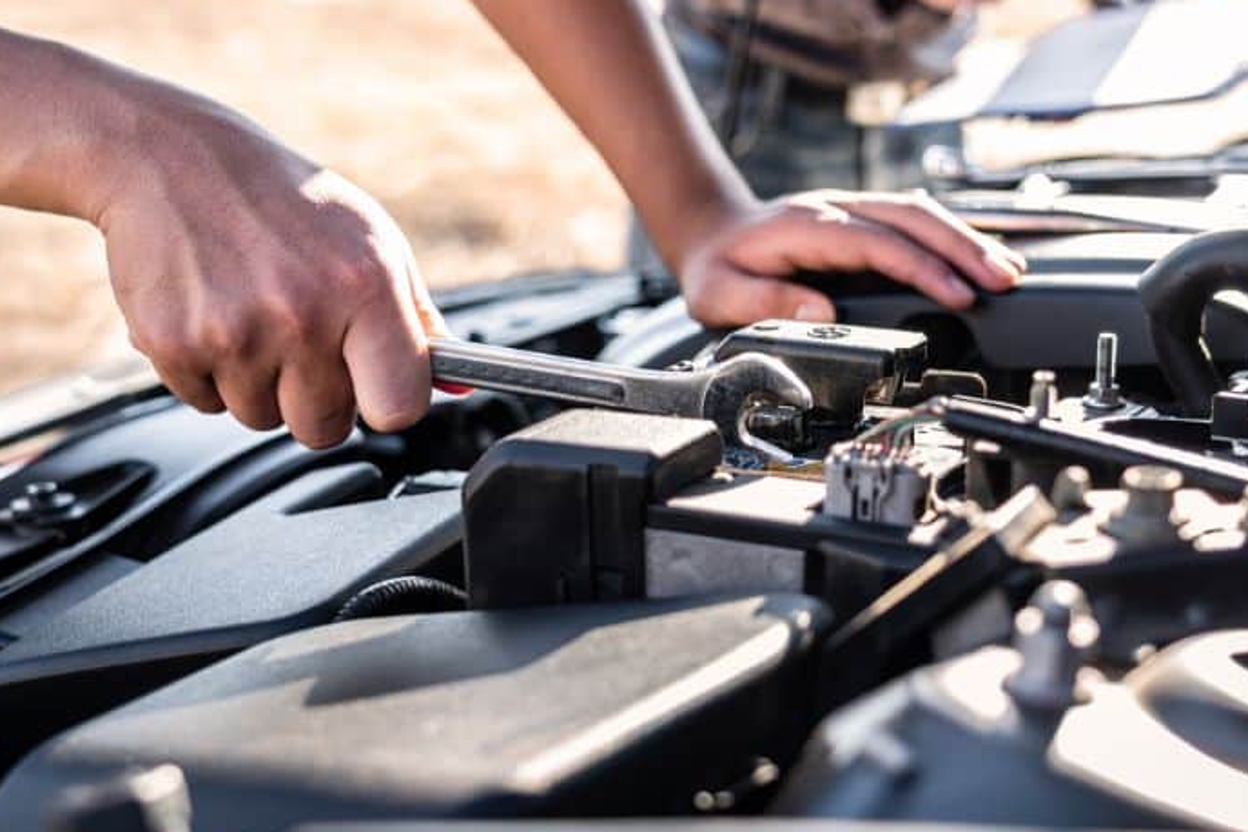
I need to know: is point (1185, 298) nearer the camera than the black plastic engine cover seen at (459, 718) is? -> no
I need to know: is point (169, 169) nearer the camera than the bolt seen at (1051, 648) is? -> no
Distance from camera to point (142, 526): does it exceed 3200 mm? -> no
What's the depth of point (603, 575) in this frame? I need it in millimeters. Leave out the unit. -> 998
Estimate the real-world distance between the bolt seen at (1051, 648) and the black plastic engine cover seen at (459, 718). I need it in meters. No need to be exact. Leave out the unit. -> 0.21
